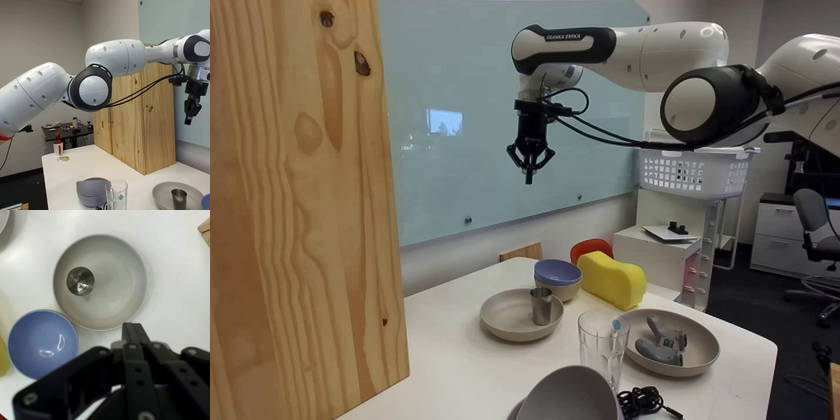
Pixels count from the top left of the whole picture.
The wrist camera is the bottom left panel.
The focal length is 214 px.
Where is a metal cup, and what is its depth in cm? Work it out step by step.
Location: (80, 281)
Edges: (80, 266), (80, 296)
Apparent size = 296 - 266 = 30 px
Real size ~ 6.1 cm
Distance from the camera = focal length * real size / apparent size = 214 * 6.1 / 30 = 43.5 cm
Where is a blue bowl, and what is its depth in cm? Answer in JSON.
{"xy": [41, 344], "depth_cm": 51.3}
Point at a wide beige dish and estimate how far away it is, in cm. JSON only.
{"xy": [120, 283], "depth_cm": 53.8}
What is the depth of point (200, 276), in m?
0.562
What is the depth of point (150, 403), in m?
0.076
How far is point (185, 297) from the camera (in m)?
0.565
